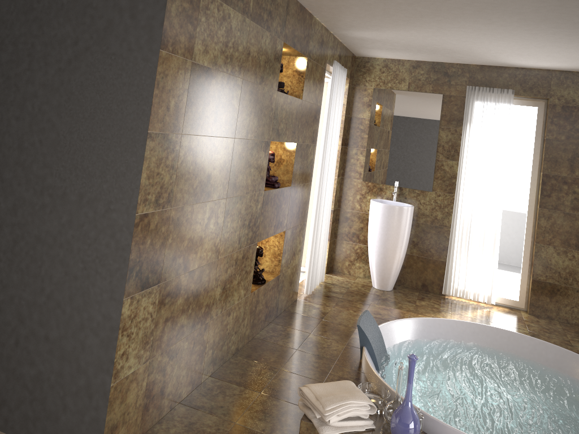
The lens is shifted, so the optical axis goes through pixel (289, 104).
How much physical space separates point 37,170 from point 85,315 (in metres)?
0.69

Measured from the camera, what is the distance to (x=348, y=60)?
213 inches

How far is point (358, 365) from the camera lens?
3038mm

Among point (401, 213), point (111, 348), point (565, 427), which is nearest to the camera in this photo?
point (111, 348)

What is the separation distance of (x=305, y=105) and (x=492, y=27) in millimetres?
1589

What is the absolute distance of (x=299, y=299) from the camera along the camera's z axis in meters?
4.49

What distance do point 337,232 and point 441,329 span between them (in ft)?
6.44

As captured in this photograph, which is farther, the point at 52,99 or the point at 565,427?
the point at 565,427

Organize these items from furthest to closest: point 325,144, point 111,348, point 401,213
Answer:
1. point 401,213
2. point 325,144
3. point 111,348

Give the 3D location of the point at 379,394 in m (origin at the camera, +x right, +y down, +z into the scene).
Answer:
(0.49, 1.58, 2.67)

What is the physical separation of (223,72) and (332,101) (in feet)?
7.43

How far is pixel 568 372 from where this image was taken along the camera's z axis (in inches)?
135

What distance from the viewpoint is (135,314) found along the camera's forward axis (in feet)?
7.06

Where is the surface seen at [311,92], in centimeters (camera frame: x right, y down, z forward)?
(19, -11, 426)

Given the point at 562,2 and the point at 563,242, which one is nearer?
the point at 562,2

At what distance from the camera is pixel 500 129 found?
516 centimetres

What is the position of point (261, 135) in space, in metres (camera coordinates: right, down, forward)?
(-0.19, 0.21, 3.29)

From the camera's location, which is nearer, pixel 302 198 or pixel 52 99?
pixel 52 99

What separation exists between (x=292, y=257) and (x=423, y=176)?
75.6 inches

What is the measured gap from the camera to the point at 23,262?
225 cm

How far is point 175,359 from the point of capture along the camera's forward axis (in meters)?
2.51

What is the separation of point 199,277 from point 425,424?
1.35 m

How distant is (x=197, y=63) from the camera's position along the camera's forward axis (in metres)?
2.43
